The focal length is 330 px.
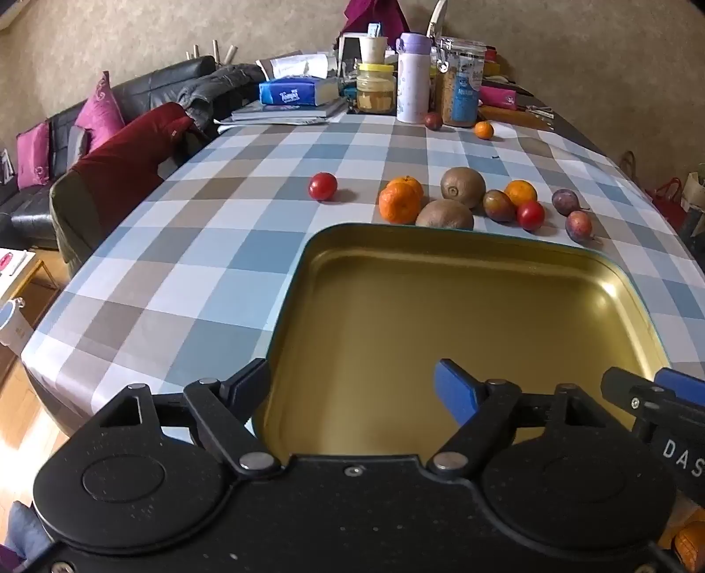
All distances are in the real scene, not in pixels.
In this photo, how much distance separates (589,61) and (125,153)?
2.114m

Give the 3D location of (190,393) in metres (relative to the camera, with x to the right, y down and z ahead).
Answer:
(-0.045, 0.029, 0.079)

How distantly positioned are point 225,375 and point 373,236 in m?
0.173

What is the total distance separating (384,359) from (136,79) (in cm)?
234.7

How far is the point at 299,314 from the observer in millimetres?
254

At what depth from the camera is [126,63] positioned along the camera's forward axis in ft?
4.982

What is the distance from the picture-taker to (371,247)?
0.990 feet

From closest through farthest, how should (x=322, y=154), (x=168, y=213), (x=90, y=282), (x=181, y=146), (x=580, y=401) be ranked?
(x=580, y=401)
(x=90, y=282)
(x=168, y=213)
(x=322, y=154)
(x=181, y=146)

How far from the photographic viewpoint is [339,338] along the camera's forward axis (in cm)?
24.6

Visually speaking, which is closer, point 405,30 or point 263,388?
point 263,388

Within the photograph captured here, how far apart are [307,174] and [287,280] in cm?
21.5

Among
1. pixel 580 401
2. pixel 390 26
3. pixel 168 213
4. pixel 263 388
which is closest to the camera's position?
pixel 580 401

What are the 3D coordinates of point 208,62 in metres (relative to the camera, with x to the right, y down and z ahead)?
(-0.852, -1.304, 1.433)

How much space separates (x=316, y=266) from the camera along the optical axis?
0.291 meters

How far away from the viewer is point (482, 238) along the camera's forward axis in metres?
0.281

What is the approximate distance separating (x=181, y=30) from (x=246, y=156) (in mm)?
1886

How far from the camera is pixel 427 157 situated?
1.584 ft

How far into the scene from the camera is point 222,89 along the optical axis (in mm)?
803

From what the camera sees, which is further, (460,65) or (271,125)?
(271,125)

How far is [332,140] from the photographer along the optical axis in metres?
0.540

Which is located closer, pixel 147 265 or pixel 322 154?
pixel 147 265

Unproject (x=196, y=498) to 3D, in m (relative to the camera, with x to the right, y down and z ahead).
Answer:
(-0.029, 0.039, 0.046)

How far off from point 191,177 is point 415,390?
1.554 feet
